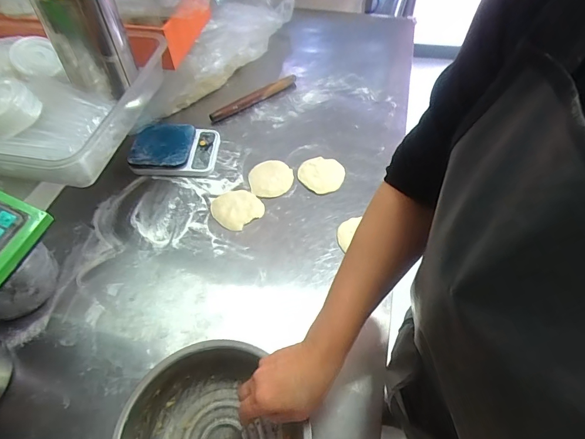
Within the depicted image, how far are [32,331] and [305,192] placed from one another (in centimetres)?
53.7

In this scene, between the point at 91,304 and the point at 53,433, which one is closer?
the point at 53,433

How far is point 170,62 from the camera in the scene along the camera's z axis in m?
0.605

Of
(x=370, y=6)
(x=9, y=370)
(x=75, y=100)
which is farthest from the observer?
(x=370, y=6)

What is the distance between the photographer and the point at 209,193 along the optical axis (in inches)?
31.10

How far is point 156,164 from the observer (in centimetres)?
79.0

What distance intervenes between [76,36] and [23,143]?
0.151 m

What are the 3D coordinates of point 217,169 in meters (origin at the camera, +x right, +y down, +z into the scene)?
(-0.163, -0.109, 0.821)

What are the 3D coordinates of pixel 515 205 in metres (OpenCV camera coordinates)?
(0.127, -0.008, 0.216)

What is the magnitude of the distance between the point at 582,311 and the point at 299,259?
0.518 metres

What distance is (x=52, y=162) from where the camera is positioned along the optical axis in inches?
16.60

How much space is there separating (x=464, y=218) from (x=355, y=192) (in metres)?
0.517

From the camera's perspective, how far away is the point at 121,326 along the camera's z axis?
62.5 cm

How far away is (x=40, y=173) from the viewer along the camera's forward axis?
440mm

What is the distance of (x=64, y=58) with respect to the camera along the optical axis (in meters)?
0.503

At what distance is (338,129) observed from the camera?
34.77 inches

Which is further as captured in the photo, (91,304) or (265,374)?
(91,304)

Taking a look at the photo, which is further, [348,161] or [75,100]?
[348,161]

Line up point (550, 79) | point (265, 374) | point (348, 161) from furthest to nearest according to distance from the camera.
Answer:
point (348, 161)
point (265, 374)
point (550, 79)

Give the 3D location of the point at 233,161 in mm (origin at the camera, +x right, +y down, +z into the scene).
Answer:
(-131, -129, 837)

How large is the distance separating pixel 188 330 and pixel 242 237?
195 millimetres

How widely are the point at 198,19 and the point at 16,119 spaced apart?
0.993 feet

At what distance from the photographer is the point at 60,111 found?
1.644ft
